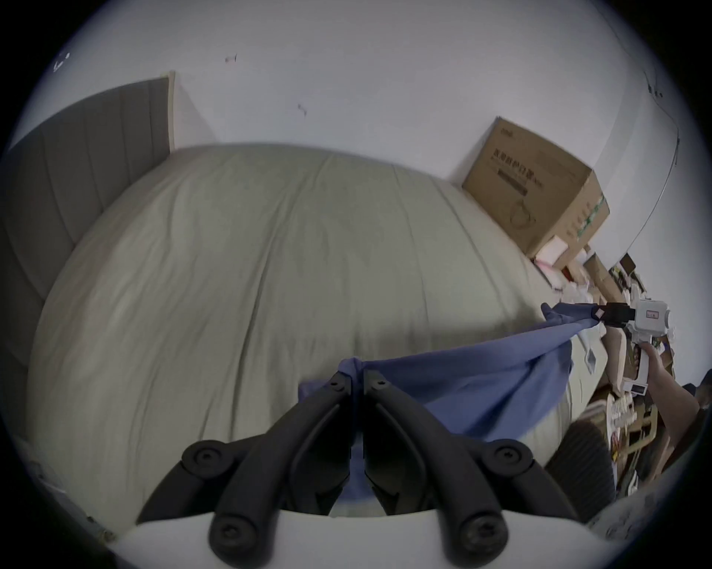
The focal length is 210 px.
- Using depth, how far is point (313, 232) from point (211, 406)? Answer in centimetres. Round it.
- 32 cm
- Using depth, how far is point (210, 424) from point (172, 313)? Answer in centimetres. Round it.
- 15 cm
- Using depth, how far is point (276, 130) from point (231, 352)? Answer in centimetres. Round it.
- 89 cm
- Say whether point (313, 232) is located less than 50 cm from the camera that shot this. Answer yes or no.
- yes
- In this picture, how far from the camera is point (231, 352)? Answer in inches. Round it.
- 8 in
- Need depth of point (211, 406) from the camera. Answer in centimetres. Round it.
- 16 cm
